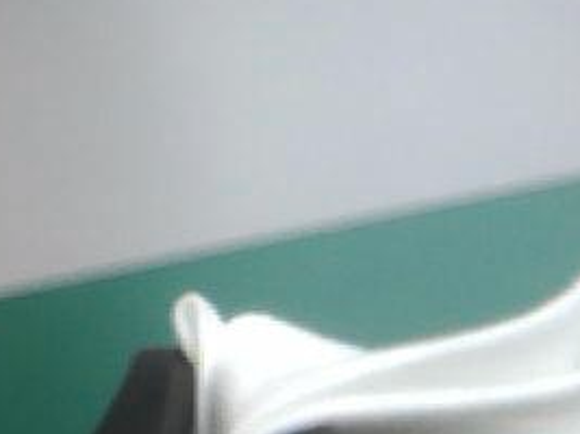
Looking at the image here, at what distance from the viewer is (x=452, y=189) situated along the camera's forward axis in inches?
67.97

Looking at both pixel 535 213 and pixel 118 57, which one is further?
pixel 118 57

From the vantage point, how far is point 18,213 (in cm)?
176.4

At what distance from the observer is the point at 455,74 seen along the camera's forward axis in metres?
1.91

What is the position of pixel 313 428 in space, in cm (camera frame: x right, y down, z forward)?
(0.2, 1.9, 9.9)

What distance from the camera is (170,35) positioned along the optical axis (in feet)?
6.67

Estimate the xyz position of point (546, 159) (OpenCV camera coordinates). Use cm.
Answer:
(40.8, -9.4, 175.6)

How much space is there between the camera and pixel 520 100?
6.078 feet

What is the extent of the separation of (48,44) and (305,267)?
1.44 m

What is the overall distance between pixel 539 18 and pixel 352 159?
1.615 ft

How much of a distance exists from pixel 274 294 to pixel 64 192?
44.62 inches

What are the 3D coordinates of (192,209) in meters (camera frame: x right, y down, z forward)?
(-0.158, -0.012, 1.736)

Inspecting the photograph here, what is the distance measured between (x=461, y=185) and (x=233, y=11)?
61.4 centimetres

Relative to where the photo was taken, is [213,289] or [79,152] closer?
[213,289]

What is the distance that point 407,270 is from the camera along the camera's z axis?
72.8 cm

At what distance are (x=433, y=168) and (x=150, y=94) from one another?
1.740 ft

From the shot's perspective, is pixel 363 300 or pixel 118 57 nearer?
pixel 363 300

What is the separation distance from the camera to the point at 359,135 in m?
1.82

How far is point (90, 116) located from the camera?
1.90 meters

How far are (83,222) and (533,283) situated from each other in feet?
3.73

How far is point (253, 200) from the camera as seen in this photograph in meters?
1.74
